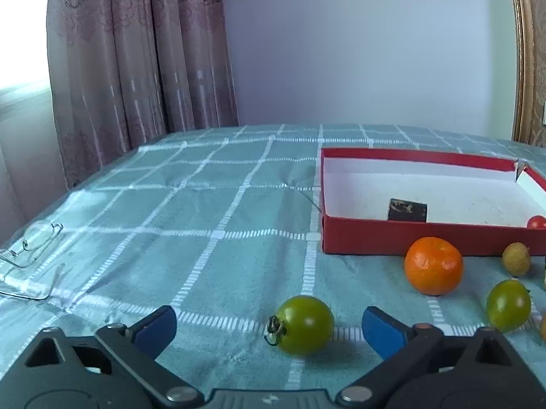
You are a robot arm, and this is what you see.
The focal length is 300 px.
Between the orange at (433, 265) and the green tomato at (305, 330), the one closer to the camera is the green tomato.
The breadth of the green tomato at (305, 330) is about 3 centimetres.
